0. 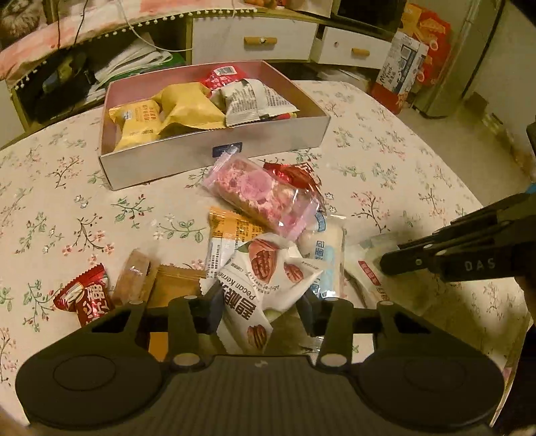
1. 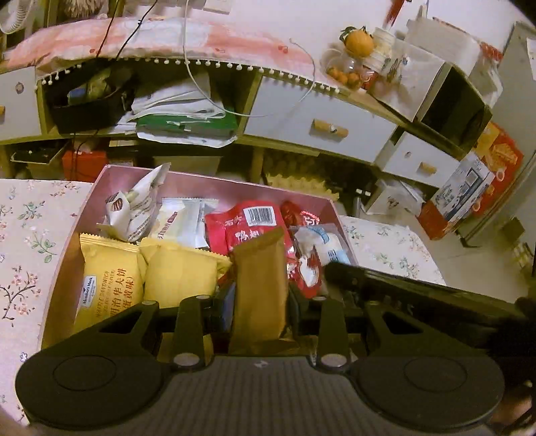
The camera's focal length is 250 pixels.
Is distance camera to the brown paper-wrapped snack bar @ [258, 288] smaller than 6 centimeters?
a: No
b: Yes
a: No
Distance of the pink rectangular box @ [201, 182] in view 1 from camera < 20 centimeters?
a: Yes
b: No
b: No
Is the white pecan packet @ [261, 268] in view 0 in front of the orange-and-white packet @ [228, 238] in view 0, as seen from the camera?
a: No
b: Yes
b: Yes
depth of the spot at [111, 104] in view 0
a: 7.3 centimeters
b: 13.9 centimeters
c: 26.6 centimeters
c: 26.6 centimeters
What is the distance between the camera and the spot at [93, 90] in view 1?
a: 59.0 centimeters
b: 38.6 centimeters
b: 38.6 centimeters
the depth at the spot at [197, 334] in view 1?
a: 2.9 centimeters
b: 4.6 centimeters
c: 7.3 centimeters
c: 7.3 centimeters
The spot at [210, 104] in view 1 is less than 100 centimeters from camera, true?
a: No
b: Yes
b: Yes
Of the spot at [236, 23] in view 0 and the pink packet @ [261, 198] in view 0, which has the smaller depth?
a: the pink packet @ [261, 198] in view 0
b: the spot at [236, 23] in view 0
a: the pink packet @ [261, 198] in view 0
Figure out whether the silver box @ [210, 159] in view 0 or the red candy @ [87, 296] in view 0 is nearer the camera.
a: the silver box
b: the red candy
b: the red candy
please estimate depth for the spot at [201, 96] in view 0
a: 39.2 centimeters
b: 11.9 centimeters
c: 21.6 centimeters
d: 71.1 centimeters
c: 21.6 centimeters
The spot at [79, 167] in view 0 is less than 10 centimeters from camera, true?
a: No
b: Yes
a: No
